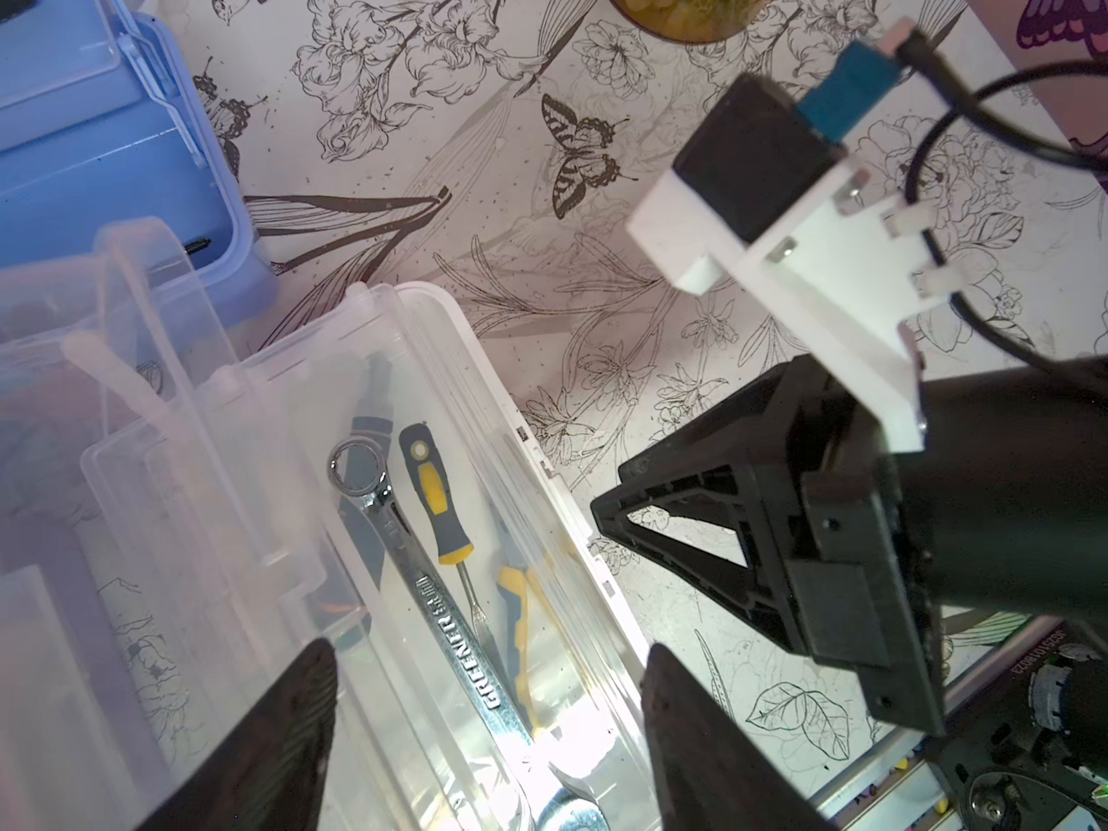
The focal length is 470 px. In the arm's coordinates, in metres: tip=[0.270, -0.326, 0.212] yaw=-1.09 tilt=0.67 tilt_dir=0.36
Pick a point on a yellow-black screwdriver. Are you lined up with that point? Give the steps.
Yellow-black screwdriver: at (433, 492)
Going straight down, the gripper lands at: (465, 561)
Offset right in the image ~ -0.019 m
Offset up in the image ~ 0.037 m
Image right, in the arm's axes = (cos(yaw), sin(yaw)) = (cos(-1.09), sin(-1.09)) = (0.462, -0.887)
Image up, in the arm's axes = (-sin(yaw), cos(yaw)) = (0.887, 0.462)
Move = offset right * image right + offset up * image up = -0.019 * (0.462, -0.887) + 0.037 * (0.887, 0.462) = (0.024, 0.034) m
Goal = tip + move = (0.270, -0.326) + (0.024, 0.034) = (0.294, -0.292) m
Length of the move = sqrt(0.024**2 + 0.034**2) = 0.042 m
Lined up (within 0.02 m)? 0.042 >= 0.02, so no
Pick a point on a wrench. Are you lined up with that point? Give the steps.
Wrench: at (422, 572)
Going straight down, the gripper lands at: (465, 561)
Offset right in the image ~ -0.024 m
Offset up in the image ~ -0.003 m
Image right, in the arm's axes = (cos(yaw), sin(yaw)) = (cos(-1.09), sin(-1.09)) = (0.462, -0.887)
Image up, in the arm's axes = (-sin(yaw), cos(yaw)) = (0.887, 0.462)
Move = offset right * image right + offset up * image up = -0.024 * (0.462, -0.887) + (-0.003) * (0.887, 0.462) = (-0.014, 0.020) m
Goal = tip + move = (0.270, -0.326) + (-0.014, 0.020) = (0.256, -0.306) m
Length of the move = sqrt((-0.014)**2 + 0.020**2) = 0.024 m
Lined up (within 0.02 m)? 0.024 >= 0.02, so no
